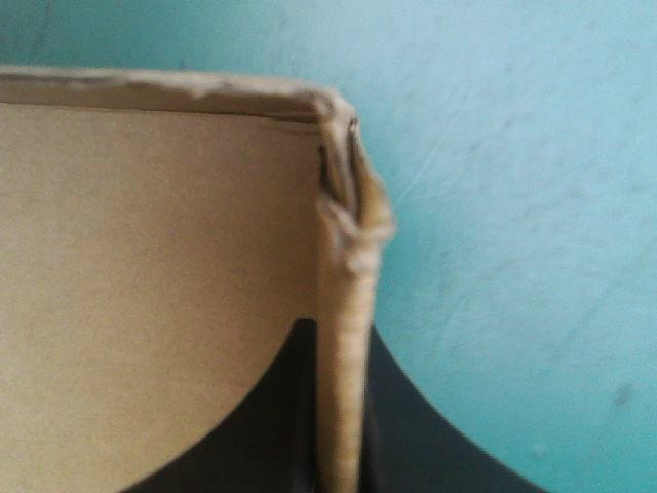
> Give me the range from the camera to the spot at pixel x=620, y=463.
19.5 centimeters
